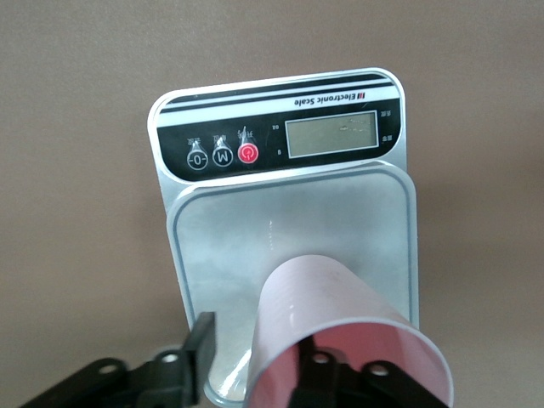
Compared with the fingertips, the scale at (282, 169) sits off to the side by 0.6 in right.
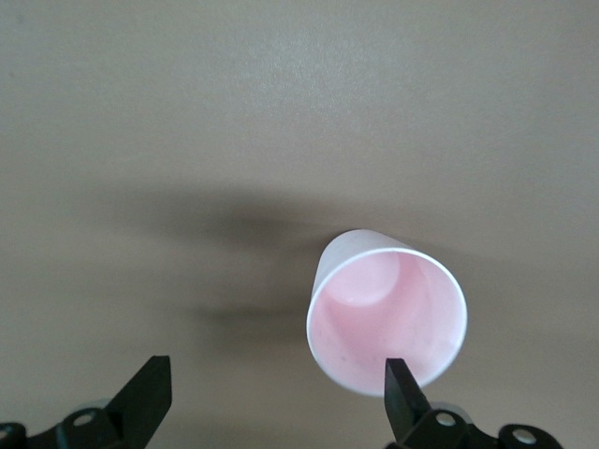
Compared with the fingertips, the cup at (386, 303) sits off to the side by 2.6 in right.
